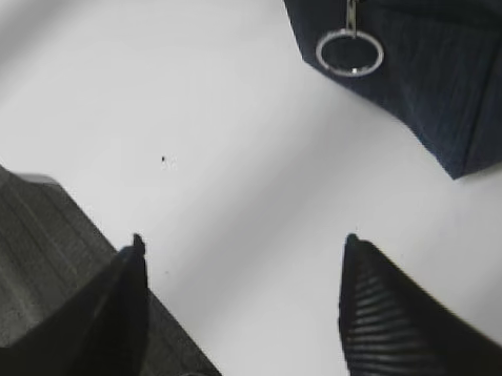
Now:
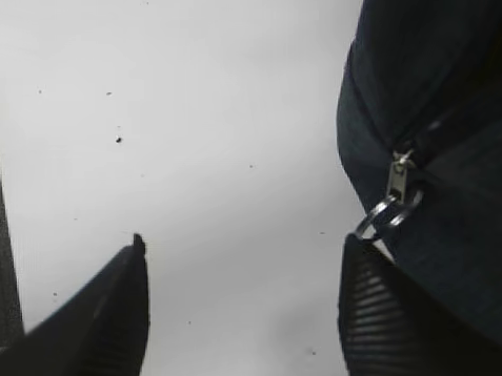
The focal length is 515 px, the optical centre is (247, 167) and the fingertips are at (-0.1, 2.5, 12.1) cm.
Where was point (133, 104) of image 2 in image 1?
[167, 131]
